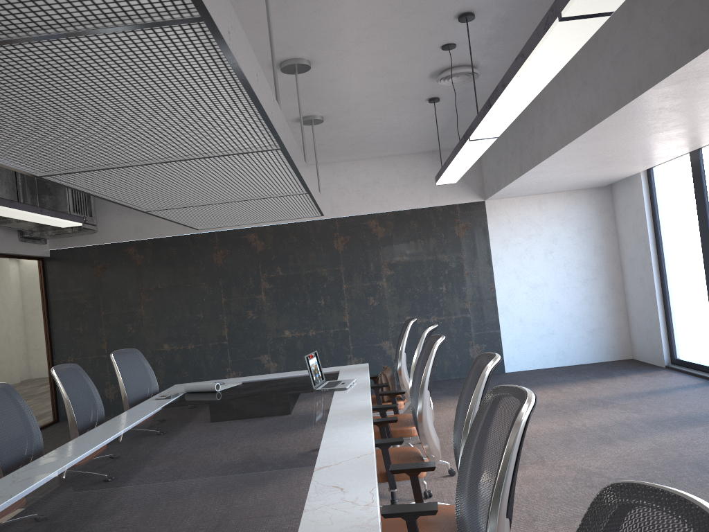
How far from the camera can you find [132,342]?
29.7 feet

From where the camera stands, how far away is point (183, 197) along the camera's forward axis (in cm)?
457

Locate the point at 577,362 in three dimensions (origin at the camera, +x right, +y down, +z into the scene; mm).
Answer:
(3262, 1411, 8970)

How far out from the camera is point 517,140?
698 centimetres

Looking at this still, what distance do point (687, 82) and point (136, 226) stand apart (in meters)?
7.52

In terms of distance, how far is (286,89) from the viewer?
219 inches

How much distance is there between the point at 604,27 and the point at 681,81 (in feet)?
2.94

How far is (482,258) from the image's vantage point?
9031 millimetres

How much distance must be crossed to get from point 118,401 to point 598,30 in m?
7.88

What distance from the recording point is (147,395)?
575 centimetres

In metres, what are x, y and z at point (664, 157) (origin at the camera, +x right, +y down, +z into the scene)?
(3.43, -1.20, 6.80)

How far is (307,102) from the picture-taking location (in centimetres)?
603

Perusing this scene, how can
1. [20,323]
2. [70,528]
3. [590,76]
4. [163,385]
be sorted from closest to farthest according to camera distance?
[70,528] → [590,76] → [20,323] → [163,385]

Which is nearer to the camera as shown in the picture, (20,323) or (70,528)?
(70,528)

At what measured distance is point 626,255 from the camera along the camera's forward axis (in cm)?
878

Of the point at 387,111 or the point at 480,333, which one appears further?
the point at 480,333

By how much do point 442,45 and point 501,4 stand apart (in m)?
0.72

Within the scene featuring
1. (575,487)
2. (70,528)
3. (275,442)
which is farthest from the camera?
(575,487)

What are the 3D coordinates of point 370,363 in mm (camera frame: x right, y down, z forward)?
(229, 1427, 9010)

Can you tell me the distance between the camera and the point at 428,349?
362 cm

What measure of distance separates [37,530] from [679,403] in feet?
19.1

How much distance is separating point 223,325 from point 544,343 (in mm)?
4714

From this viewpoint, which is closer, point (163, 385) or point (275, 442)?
point (275, 442)
